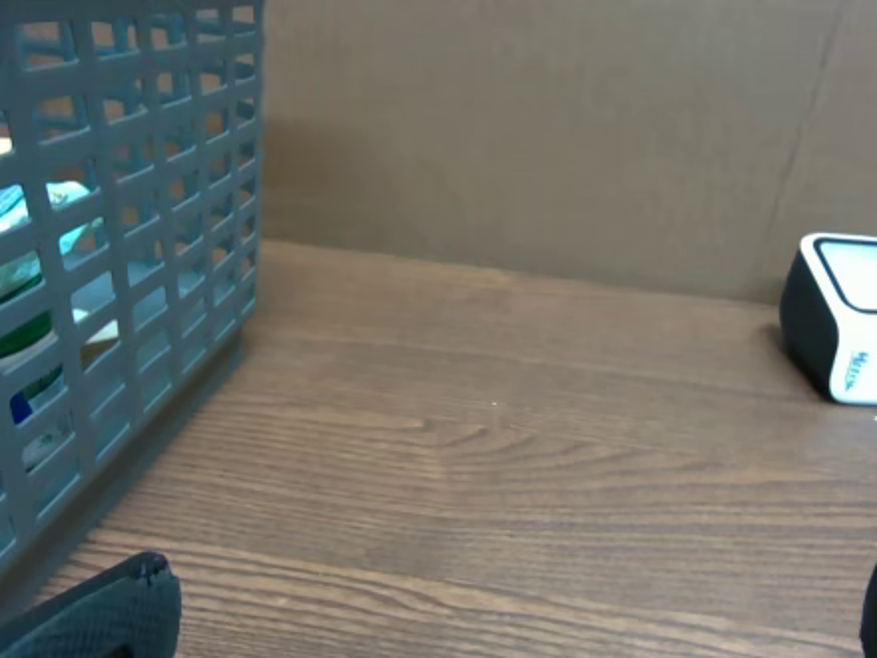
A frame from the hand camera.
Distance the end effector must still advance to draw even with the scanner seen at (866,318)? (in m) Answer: 0.35 m
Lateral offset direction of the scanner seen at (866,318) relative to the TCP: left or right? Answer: right
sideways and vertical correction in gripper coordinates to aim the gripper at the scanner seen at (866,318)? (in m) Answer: right by 0.25 m and down by 0.10 m
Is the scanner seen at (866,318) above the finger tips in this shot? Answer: yes
